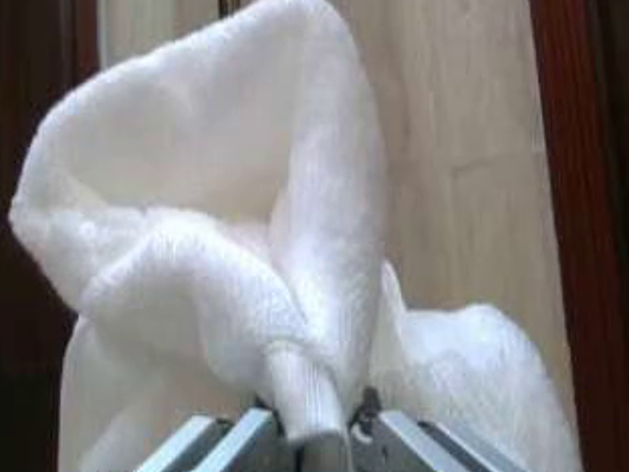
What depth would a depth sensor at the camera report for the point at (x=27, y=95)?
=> It's 1405 millimeters away.
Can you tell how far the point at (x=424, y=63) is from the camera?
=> The camera is 894 millimeters from the point at (x=424, y=63).
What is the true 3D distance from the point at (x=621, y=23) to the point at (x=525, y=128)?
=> Somewhere around 179 millimeters.
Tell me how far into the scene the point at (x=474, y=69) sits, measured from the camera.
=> Depth: 860 millimeters.
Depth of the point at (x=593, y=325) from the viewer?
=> Around 754 millimeters.
